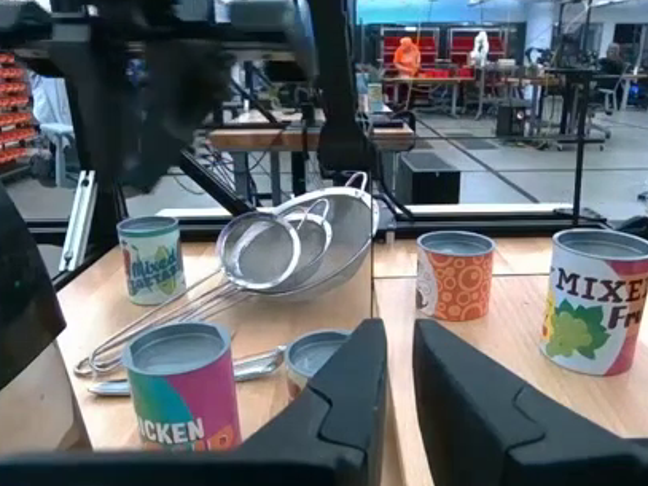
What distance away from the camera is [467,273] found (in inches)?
16.15

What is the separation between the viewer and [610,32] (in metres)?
4.563

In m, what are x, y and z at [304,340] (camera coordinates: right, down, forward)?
(-0.013, 0.072, 0.381)

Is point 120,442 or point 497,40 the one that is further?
point 497,40

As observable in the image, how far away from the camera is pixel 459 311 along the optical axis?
0.419 meters

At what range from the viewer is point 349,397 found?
0.228 feet

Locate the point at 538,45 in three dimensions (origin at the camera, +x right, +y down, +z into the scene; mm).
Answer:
(1990, -1820, 4704)

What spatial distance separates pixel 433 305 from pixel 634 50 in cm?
524.6

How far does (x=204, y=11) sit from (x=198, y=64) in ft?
0.110

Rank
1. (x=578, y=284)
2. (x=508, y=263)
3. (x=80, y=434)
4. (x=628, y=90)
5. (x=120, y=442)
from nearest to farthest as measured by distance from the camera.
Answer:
(x=80, y=434)
(x=578, y=284)
(x=120, y=442)
(x=508, y=263)
(x=628, y=90)

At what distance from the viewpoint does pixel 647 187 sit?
4.032 metres

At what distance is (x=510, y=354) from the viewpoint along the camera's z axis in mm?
367

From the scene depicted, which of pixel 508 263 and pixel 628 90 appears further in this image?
pixel 628 90

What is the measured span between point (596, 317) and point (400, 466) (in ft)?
0.530

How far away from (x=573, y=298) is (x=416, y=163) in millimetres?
2427

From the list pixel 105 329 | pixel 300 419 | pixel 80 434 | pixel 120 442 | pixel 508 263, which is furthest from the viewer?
pixel 508 263

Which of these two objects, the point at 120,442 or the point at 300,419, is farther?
the point at 120,442

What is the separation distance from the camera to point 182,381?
29.6 cm

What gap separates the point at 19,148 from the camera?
13.662 feet

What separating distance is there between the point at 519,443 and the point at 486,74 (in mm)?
5261

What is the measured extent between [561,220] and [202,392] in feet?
2.126

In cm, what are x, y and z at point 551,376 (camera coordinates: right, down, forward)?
(15.3, 9.0, 33.6)

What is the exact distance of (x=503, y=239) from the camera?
743 millimetres
